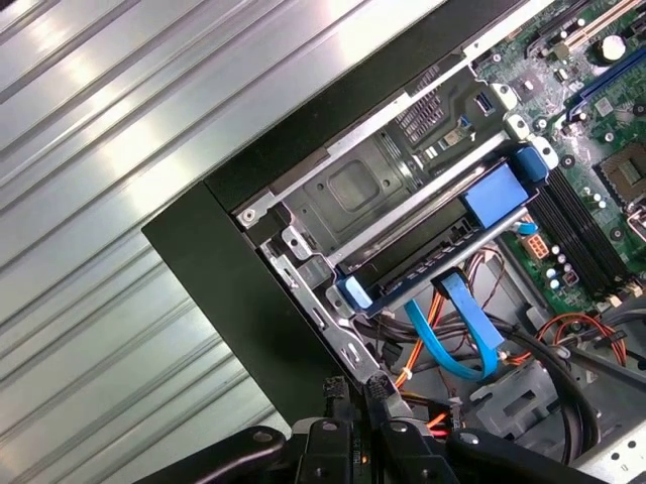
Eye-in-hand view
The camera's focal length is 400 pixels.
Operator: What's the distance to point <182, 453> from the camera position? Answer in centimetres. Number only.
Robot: 35.8
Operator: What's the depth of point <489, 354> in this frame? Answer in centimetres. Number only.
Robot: 18.0
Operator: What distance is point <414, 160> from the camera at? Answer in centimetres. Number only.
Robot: 34.6
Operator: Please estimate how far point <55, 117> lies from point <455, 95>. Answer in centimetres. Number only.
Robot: 33.0
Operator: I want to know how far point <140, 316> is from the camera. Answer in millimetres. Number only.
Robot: 353
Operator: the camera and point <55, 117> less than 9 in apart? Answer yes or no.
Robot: no
